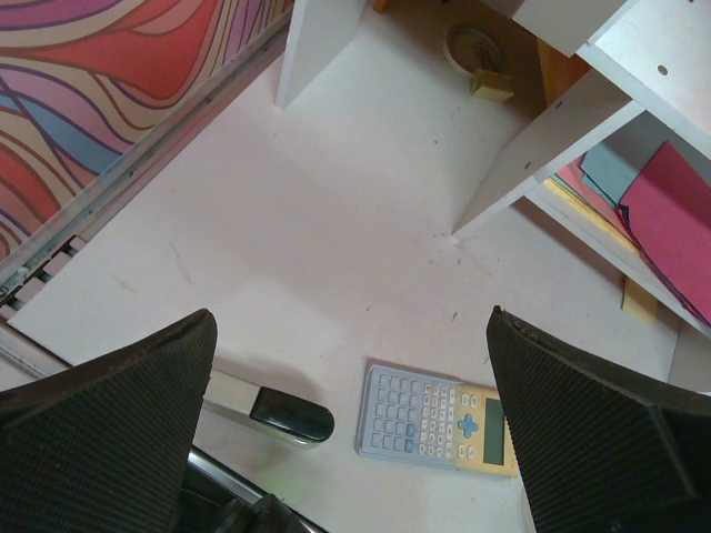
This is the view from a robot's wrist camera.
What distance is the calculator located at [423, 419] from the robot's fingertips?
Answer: roughly 0.288 meters
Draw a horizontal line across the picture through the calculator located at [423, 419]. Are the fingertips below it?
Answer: no
